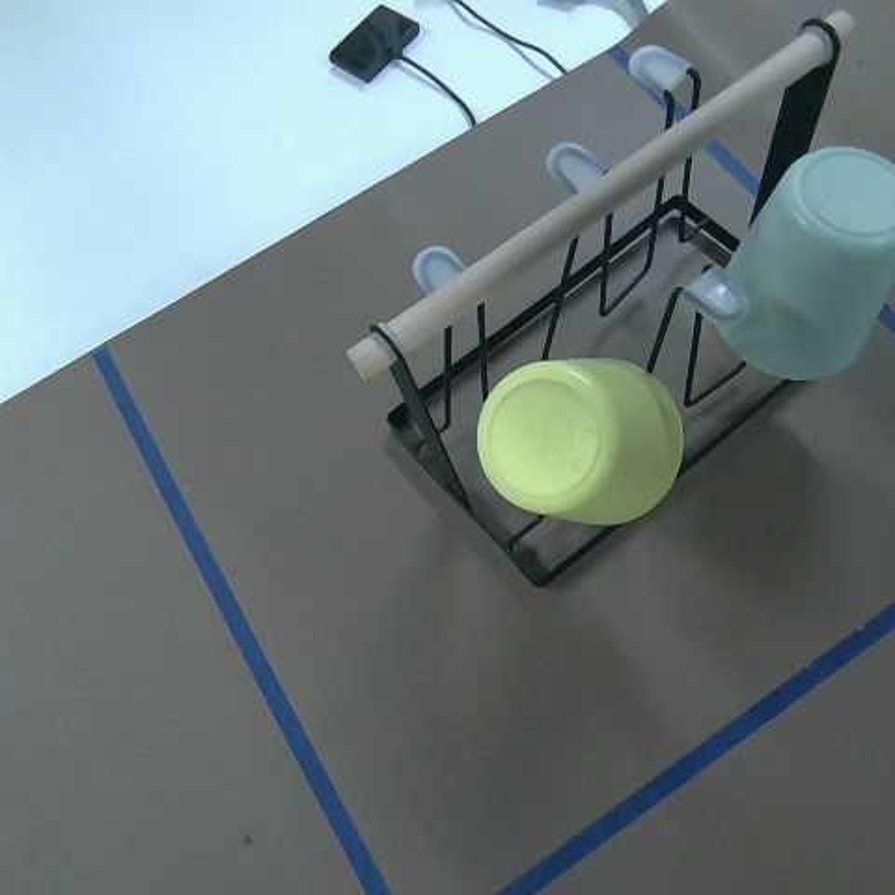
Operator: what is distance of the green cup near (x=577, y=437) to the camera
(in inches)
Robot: about 12.6 in
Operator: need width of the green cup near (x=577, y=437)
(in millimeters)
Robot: about 63 mm
